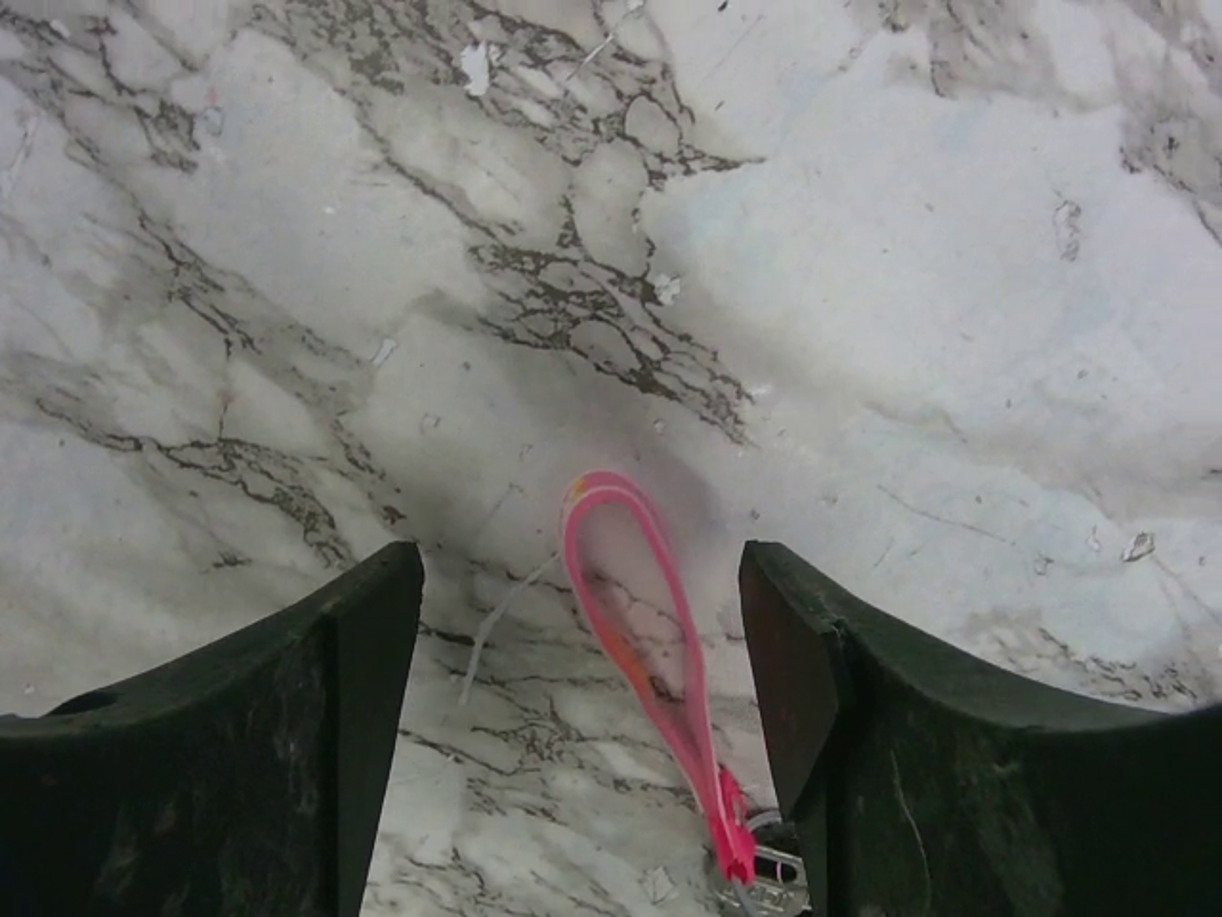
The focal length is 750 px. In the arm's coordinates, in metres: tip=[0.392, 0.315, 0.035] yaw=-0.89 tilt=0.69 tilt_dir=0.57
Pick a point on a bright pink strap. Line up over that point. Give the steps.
Bright pink strap: at (684, 730)
Going straight down, the gripper lands at: (575, 530)
Gap right in the picture ≈ 0.025 m
Gap up in the picture ≈ -0.051 m
Picture right, in the arm's axes = (cos(yaw), sin(yaw)) = (cos(-0.89), sin(-0.89)) = (0.629, -0.777)
Picture up, in the arm's axes = (-sin(yaw), cos(yaw)) = (0.777, 0.629)
Move = gap right × picture right + gap up × picture up = 0.025 × (0.629, -0.777) + (-0.051) × (0.777, 0.629) = (-0.024, -0.052) m
Target = tip + move = (0.392, 0.315) + (-0.024, -0.052) = (0.368, 0.263) m
Length of the move = √((-0.024)² + (-0.052)²) = 0.057 m
Lined up already (within 0.02 m)? 0.057 ≥ 0.02, so no
